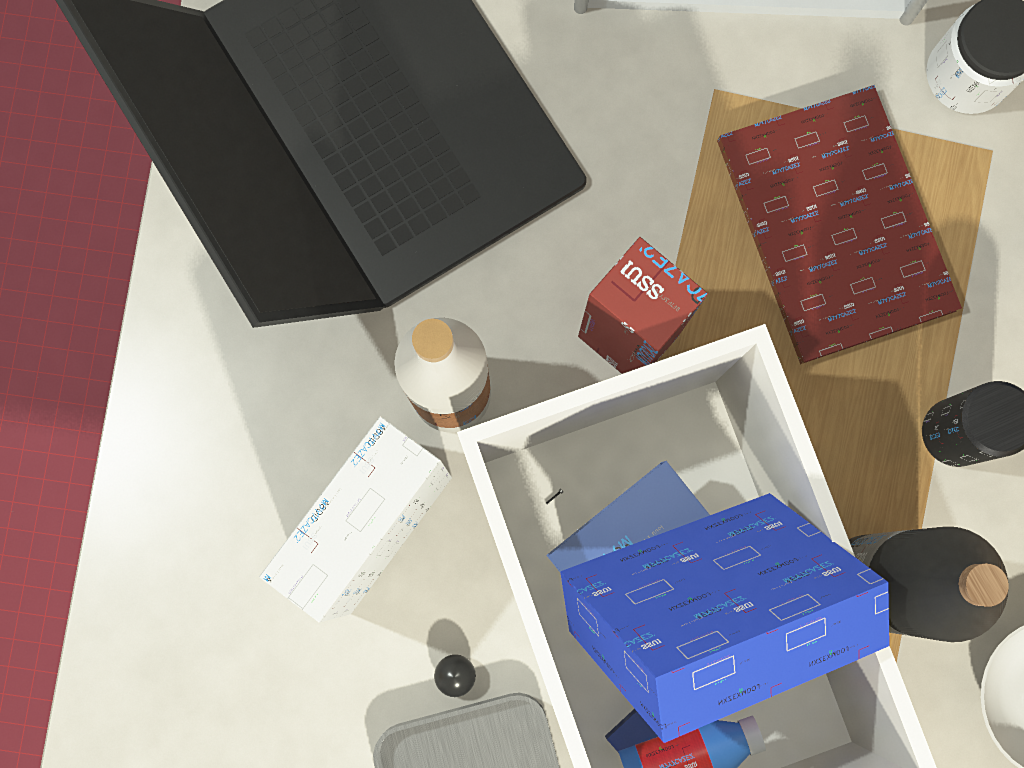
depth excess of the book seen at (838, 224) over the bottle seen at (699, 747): 0.6 feet
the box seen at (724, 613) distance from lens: 3.2 feet
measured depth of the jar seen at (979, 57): 4.0 feet
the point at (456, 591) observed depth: 4.1 feet
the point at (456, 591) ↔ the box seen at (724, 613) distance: 1.1 feet
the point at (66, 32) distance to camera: 7.4 feet
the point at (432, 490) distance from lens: 3.8 feet
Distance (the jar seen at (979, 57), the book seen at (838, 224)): 0.6 feet
